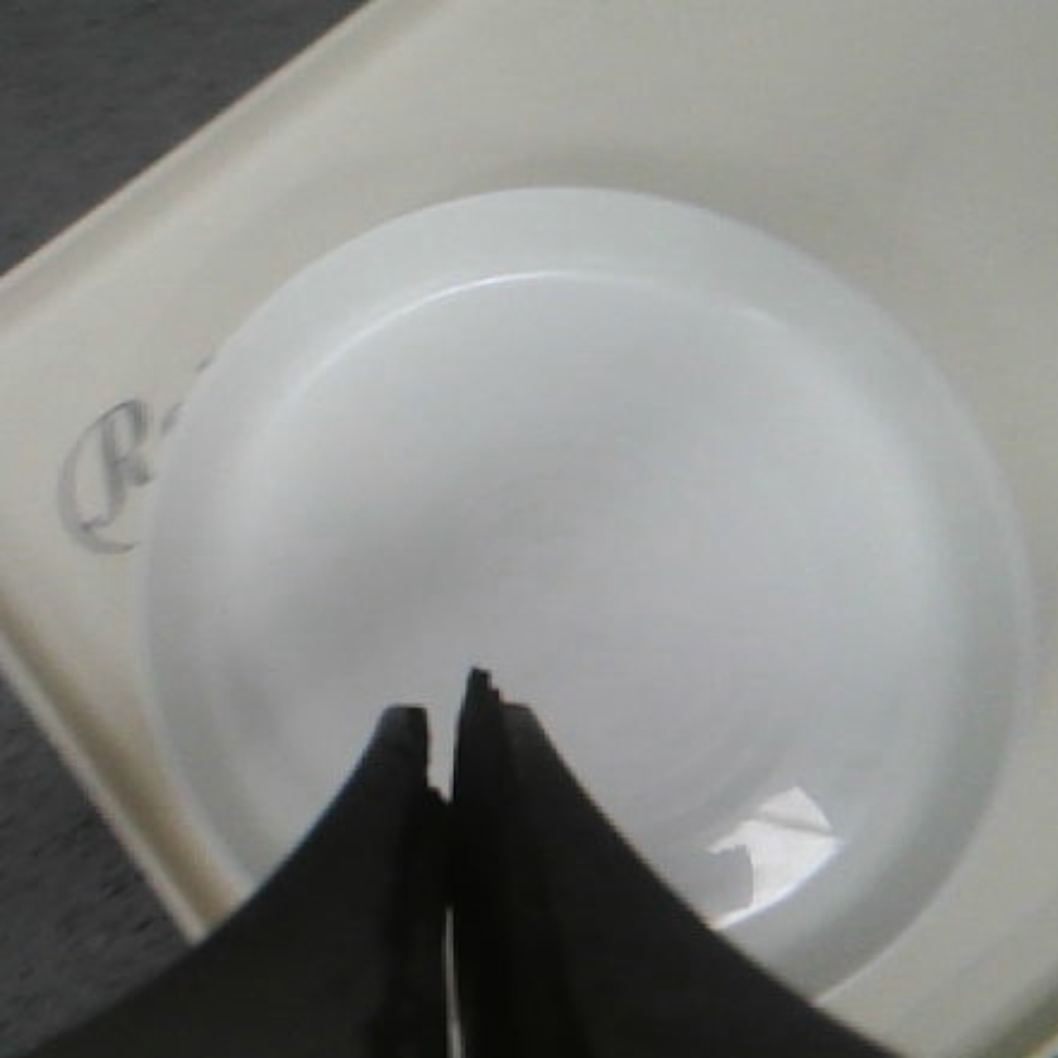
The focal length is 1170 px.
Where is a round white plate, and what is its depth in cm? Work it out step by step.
Location: (581, 442)
Edge pixels: (160, 491), (1028, 648)
Span in pixels = √((1028 − 160)² + (648 − 491)²) = 882 px
True span ≈ 18.0 cm
Depth = focal length × true span ÷ span in pixels = 1170 × 18.0 ÷ 882 = 23.9 cm
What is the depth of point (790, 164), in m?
0.272
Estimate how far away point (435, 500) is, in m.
0.264
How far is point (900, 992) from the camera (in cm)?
24.0
